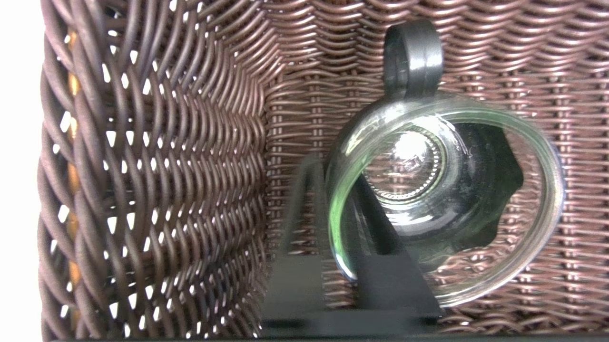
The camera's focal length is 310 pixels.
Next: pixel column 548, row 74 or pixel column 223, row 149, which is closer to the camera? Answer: Pixel column 223, row 149
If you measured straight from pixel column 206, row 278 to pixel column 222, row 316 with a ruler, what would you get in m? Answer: 0.023 m
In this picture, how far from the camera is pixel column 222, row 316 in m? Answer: 0.134 m
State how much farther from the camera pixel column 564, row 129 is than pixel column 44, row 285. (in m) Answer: 0.085 m
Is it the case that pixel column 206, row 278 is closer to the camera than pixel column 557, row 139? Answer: Yes
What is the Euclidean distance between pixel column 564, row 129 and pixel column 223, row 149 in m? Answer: 0.178 m
